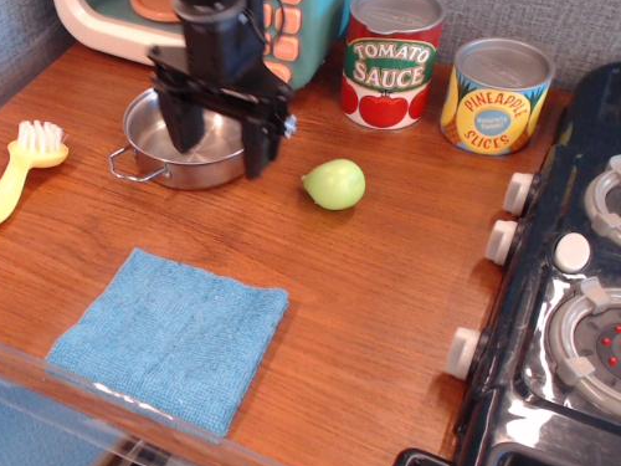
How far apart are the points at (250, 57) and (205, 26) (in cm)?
4.2
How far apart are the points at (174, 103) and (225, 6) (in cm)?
8.4
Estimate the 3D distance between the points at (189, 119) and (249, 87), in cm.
7.3
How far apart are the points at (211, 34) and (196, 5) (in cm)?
1.7
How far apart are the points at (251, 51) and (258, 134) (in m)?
0.05
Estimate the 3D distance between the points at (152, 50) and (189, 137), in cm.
6.3
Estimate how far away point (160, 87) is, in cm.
46.3
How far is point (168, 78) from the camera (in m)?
0.46
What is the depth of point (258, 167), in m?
0.46
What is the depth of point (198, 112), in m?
0.49
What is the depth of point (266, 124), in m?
0.43
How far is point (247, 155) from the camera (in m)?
0.46
